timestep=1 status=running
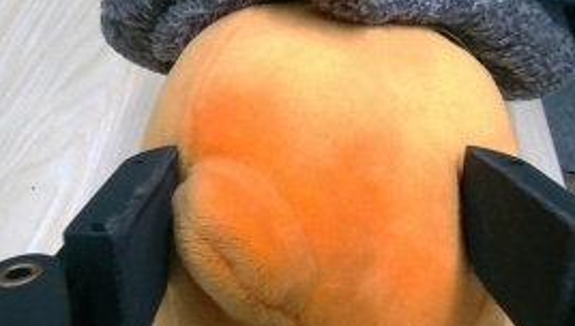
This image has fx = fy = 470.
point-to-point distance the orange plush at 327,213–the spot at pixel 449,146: 3 cm
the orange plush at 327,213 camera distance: 8 cm
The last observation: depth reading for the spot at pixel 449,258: 9 cm
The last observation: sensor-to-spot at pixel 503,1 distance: 14 cm
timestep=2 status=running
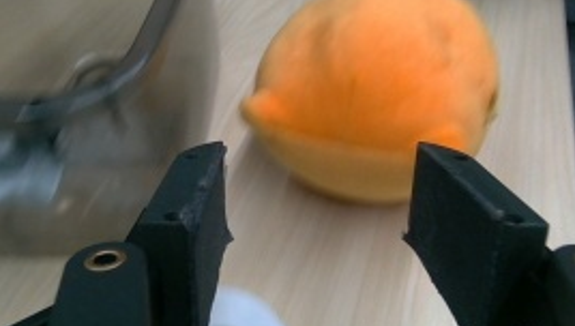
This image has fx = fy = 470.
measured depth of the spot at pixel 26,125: 15 cm
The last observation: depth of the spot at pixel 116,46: 40 cm
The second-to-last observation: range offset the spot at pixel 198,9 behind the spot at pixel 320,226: 4 cm
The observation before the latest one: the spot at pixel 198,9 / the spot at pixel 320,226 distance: 7 cm
